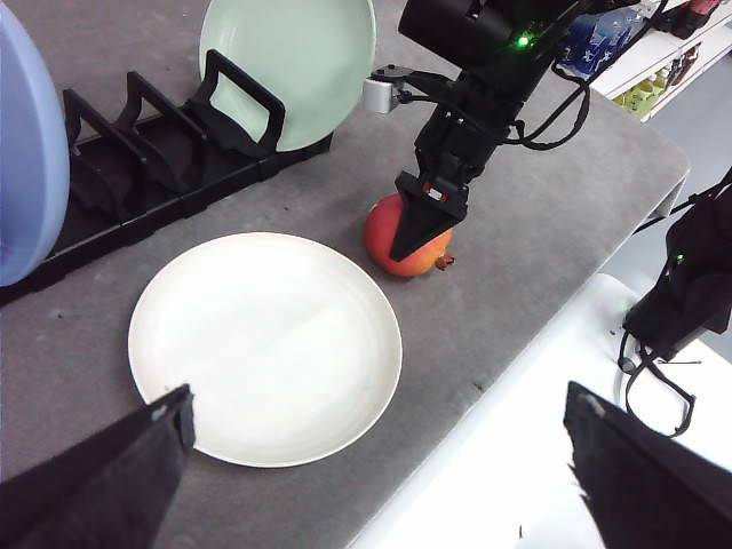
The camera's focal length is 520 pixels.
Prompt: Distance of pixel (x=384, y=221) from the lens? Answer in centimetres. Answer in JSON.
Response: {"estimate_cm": 46.7}

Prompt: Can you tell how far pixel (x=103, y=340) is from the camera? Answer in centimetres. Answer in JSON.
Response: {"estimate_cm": 38.6}

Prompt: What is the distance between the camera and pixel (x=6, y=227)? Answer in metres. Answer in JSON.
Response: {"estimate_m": 0.370}

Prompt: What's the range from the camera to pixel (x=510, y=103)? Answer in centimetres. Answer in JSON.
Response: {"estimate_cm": 38.3}

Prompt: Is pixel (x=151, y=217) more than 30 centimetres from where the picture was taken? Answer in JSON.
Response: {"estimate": true}

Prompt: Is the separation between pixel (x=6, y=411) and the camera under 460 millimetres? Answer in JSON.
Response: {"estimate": true}

